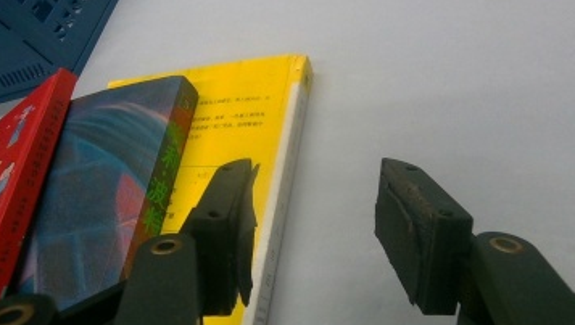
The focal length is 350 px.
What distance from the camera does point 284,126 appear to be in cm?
16.9

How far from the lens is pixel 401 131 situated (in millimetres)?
162

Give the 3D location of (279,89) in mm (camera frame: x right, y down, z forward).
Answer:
(-4, -38, 182)

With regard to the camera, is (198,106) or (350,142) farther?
(198,106)

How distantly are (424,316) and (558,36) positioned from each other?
0.456 ft

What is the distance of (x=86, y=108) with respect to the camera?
0.662ft

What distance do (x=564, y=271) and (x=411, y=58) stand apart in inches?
4.52

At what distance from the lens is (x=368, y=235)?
143mm

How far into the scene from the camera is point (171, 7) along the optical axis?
302 millimetres

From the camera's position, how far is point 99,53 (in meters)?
0.31

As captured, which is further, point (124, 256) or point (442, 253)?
point (124, 256)

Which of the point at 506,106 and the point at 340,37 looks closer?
the point at 506,106

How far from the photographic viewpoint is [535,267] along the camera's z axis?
61 millimetres

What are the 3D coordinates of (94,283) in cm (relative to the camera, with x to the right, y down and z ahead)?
(-7.6, 4.8, 13.7)

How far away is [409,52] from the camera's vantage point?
184 millimetres

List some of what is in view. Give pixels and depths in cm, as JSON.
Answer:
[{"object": "yellow book", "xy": [242, 115], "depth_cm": 18.1}, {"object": "blue file rack", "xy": [16, 18], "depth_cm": 25.7}]

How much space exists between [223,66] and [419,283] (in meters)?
0.17

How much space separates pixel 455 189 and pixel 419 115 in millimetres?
40
